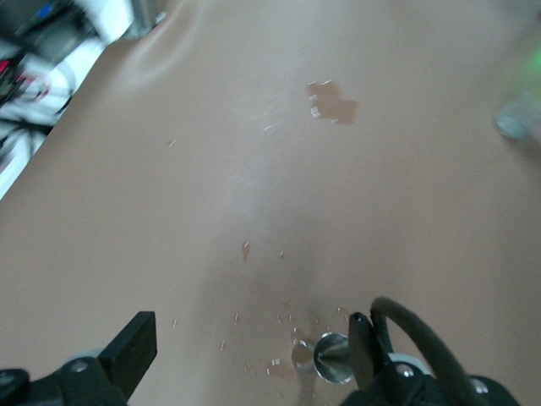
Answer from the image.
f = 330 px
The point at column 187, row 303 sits 44.1 cm from the camera.
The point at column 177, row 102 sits 57.6 cm from the camera.
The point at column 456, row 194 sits 59.5 cm from the camera.
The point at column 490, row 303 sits 51.6 cm from the camera.
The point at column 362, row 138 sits 61.4 cm from the camera.
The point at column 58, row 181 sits 48.1 cm from the camera.
